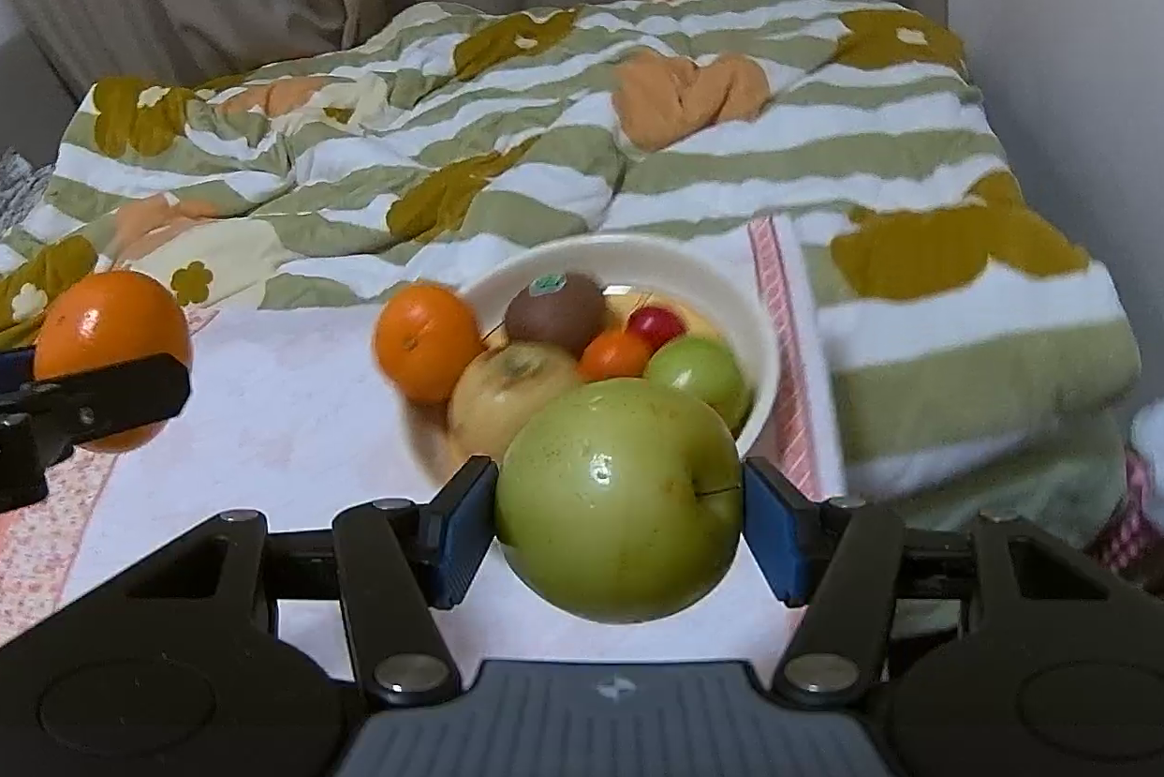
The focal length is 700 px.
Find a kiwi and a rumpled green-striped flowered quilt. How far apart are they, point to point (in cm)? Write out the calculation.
Kiwi: at (554, 310), depth ≈ 37.1 cm
Rumpled green-striped flowered quilt: at (604, 152), depth ≈ 84.5 cm
Offset across the image ≈ 19.2 cm
Depth offset = 84.5 - 37.1 = 47.4 cm
Total distance = √(offset across the image² + depth offset²) = √(19.2² + 47.4²) = 51.1 cm
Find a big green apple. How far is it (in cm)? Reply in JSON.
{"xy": [619, 499], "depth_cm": 11.4}
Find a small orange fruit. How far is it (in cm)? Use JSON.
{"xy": [615, 355], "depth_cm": 34.8}
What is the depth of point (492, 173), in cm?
87.3
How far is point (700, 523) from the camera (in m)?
0.116
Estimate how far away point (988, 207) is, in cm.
54.6
